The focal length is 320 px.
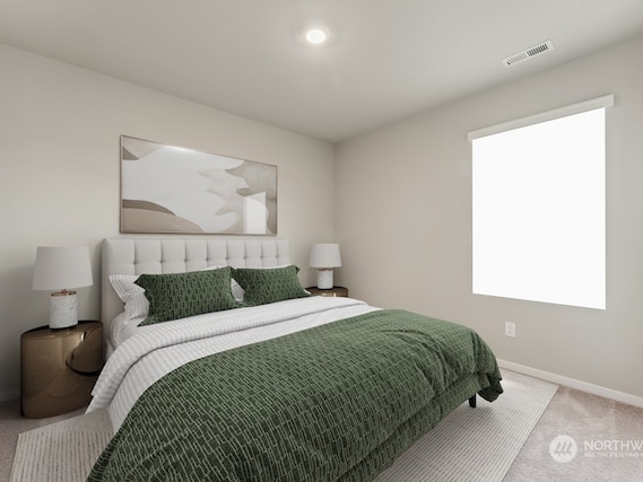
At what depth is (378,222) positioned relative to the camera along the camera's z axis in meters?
3.91

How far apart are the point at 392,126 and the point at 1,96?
3.40 meters

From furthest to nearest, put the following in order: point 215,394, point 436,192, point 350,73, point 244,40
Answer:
1. point 436,192
2. point 350,73
3. point 244,40
4. point 215,394

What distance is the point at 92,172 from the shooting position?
2.65 m

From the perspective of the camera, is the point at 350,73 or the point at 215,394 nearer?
the point at 215,394

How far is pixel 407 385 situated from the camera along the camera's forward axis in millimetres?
1534

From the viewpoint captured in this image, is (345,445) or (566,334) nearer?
(345,445)

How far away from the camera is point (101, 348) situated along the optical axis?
2320 mm

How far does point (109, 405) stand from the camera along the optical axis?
5.49 ft

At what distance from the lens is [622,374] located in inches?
88.8

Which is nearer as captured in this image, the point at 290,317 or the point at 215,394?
the point at 215,394

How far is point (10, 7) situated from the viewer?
195 centimetres

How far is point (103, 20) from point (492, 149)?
3.14 m

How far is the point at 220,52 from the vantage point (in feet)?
7.74

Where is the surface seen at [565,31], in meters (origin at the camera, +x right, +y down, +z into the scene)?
(1.61, -1.39, 2.11)

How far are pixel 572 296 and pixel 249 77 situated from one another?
3146 millimetres

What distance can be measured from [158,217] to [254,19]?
1.83 meters

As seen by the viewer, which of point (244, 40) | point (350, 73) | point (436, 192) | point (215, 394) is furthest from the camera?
point (436, 192)

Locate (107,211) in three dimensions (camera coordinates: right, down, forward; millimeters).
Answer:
(-1779, -246, 2728)

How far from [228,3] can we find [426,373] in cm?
235

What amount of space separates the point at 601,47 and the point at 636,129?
0.65 m

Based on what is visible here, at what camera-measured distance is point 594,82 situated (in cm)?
236

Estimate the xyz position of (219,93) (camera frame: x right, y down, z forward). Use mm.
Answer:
(-933, -1360, 2987)
